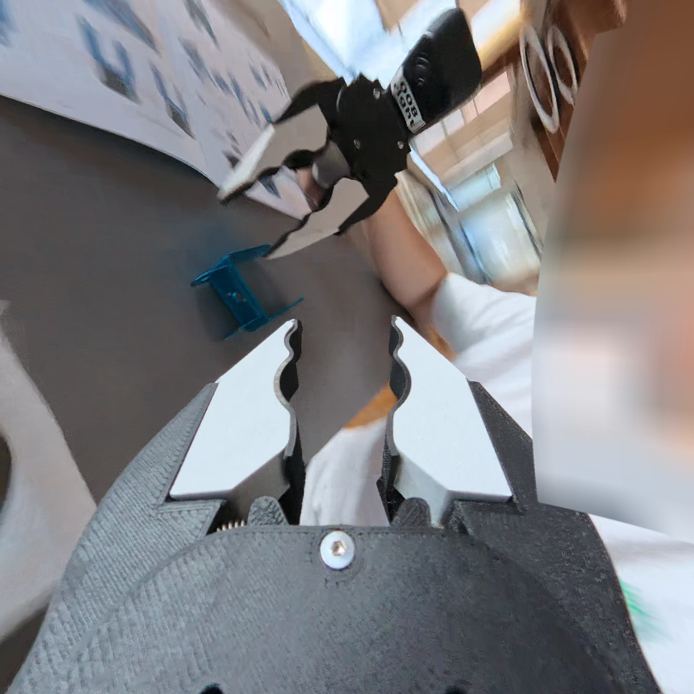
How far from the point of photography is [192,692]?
37mm

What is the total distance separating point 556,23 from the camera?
400.7cm

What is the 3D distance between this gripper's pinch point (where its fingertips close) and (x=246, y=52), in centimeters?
47.3

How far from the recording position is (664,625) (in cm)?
16.2

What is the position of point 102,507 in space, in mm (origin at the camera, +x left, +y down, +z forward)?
(51, 33, 60)

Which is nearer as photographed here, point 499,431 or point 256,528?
point 256,528

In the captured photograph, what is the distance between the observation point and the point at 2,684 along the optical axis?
0.317ft

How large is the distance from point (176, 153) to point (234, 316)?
0.433ft

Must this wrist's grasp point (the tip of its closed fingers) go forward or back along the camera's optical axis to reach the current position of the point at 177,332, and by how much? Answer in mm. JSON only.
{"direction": "forward", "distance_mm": 33}

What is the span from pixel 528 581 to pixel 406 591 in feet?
0.06

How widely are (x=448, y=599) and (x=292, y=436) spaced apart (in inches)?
1.78

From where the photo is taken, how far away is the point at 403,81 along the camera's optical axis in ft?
0.69

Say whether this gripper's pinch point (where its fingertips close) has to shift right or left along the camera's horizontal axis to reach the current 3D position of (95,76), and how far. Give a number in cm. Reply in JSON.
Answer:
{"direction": "left", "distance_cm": 16.5}

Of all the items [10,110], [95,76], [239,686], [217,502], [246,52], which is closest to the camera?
[239,686]

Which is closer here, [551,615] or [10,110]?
[551,615]

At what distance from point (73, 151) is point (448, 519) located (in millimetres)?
265

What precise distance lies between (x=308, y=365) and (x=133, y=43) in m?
0.28

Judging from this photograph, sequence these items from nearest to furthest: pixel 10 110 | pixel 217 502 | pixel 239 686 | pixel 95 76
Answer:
pixel 239 686 < pixel 217 502 < pixel 10 110 < pixel 95 76

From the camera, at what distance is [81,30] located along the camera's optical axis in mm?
194

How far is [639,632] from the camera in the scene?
0.539 ft

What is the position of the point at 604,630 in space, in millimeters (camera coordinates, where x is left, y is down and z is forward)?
(-39, 43, 44)

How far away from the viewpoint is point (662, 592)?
0.556 feet

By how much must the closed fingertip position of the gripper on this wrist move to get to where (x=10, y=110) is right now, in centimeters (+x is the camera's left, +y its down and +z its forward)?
(17.9, -11.2, 0.2)

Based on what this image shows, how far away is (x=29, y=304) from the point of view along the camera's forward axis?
135 millimetres

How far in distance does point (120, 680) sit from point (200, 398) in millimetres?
59

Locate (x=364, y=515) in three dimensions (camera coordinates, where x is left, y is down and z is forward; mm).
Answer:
(-17, 156, 270)

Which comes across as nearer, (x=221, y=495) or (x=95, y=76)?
(x=221, y=495)
